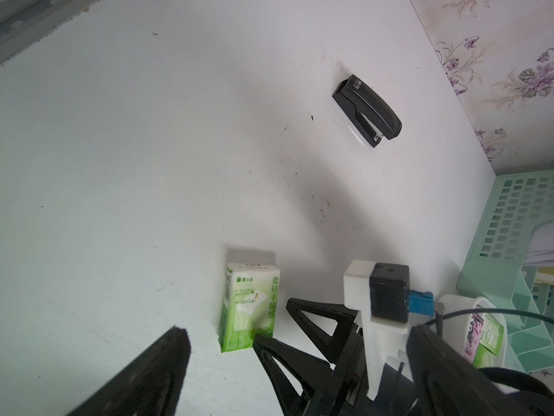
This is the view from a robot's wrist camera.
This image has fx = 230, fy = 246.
**Work out how far the gripper fingertips are from the black stapler seen at (360, 103). Measure in inches. Digits only.**
11.7

**The light green pack seen at (252, 280) sits on which side of the fingers, left or right?**
left

